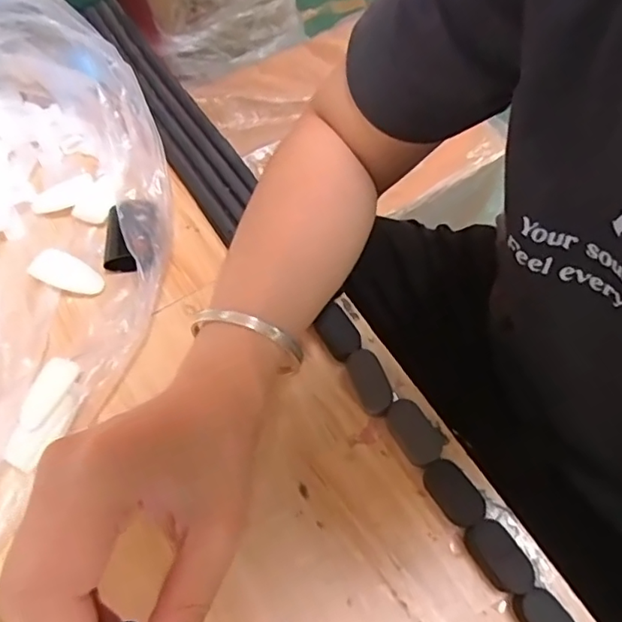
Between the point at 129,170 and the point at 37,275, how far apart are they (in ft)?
0.298

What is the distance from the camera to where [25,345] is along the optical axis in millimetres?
339

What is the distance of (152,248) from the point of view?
36.0 centimetres

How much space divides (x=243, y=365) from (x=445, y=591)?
0.534 feet

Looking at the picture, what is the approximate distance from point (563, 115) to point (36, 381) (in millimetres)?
307

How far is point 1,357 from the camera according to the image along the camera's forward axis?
33.2 centimetres

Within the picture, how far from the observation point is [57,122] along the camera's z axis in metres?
0.431

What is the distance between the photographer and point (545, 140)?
24.8cm

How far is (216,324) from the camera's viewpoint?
25.9cm

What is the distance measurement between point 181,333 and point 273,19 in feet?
4.226

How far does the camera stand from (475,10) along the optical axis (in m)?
0.240

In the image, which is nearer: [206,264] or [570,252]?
[570,252]

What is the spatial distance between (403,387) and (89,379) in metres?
0.185

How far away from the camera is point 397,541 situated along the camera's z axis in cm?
30.0

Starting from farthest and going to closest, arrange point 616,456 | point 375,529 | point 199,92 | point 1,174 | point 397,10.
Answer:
point 199,92, point 1,174, point 616,456, point 375,529, point 397,10

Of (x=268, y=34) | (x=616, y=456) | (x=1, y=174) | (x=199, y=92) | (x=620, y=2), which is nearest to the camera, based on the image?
(x=620, y=2)

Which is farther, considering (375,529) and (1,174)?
(1,174)

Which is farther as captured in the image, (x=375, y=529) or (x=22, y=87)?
(x=22, y=87)

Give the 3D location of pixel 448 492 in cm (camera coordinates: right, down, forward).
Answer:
(7.3, 9.6, 29.6)

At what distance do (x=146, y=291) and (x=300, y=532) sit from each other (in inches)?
6.69

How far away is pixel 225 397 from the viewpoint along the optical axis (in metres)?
0.228

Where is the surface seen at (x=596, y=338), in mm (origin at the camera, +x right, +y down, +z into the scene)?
(158, 15, 309)

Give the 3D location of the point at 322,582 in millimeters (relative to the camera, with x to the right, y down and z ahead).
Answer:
(6, 142, 292)
